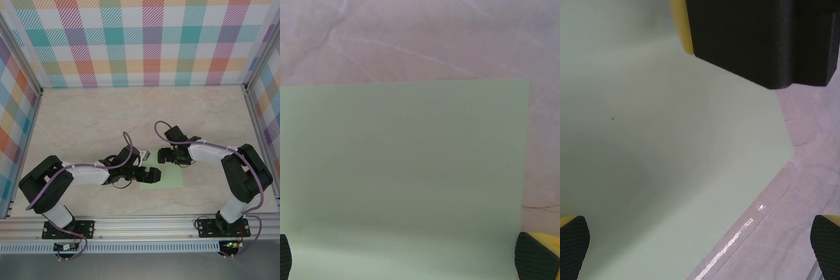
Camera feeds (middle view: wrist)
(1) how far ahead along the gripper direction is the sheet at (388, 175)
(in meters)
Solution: around 0.015 m
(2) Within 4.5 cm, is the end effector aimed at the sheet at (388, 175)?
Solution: yes
